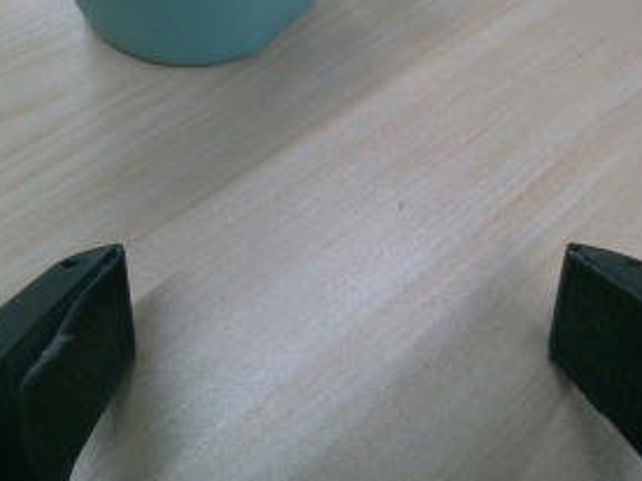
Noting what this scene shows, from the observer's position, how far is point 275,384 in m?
0.102

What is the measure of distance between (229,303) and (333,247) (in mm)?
27

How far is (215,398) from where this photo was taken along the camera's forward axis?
100mm

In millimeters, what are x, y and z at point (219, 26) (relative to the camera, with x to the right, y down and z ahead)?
(-26, -55, 128)

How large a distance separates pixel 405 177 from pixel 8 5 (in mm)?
130

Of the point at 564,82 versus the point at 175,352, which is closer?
the point at 175,352

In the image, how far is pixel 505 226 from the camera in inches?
4.82

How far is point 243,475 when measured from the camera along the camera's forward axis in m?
0.094

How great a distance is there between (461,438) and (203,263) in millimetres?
65

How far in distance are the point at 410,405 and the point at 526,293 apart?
0.037 m

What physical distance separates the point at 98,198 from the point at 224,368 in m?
0.052

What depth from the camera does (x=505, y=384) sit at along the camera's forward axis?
0.346 feet

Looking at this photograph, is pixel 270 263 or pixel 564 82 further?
pixel 564 82

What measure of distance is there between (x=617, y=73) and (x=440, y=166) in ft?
0.209

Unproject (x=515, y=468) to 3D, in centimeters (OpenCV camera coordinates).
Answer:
(3.7, 4.4, 9.8)

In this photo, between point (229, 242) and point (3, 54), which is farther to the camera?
point (3, 54)

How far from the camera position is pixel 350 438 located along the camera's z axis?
9.9 cm

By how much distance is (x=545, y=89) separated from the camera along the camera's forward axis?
0.143m

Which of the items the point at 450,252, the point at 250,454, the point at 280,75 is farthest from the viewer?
the point at 280,75

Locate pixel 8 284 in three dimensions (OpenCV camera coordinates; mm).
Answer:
(-69, 10, 108)

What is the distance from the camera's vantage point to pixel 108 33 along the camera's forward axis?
5.37 inches

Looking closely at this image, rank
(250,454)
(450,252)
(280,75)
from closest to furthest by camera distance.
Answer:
(250,454), (450,252), (280,75)

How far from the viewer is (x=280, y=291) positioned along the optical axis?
111 mm
